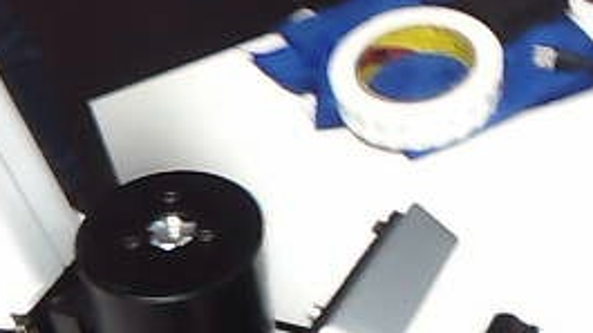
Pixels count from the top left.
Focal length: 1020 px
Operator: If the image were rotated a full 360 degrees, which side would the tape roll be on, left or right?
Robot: right
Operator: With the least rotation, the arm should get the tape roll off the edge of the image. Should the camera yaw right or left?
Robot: left
